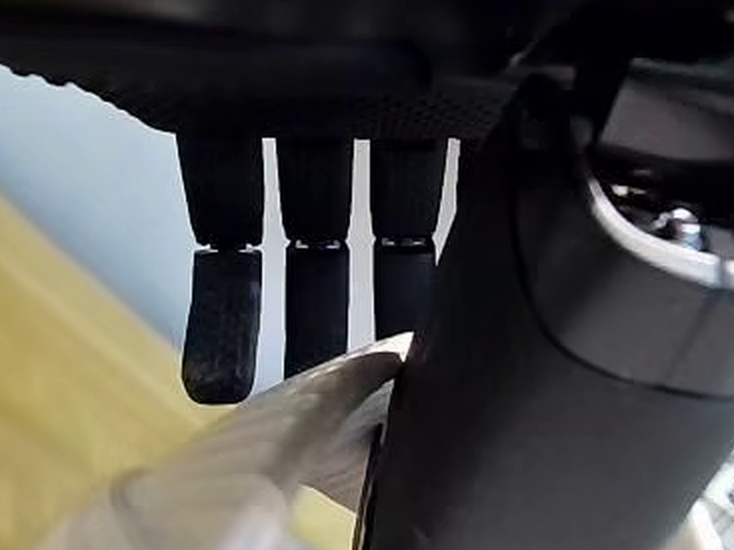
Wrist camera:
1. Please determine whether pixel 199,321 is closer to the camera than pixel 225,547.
No
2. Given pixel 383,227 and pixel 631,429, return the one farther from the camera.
Pixel 383,227
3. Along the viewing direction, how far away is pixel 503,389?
Approximately 62 millimetres
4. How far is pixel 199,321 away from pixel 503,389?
Approximately 102 millimetres
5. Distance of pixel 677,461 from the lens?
Approximately 62 millimetres
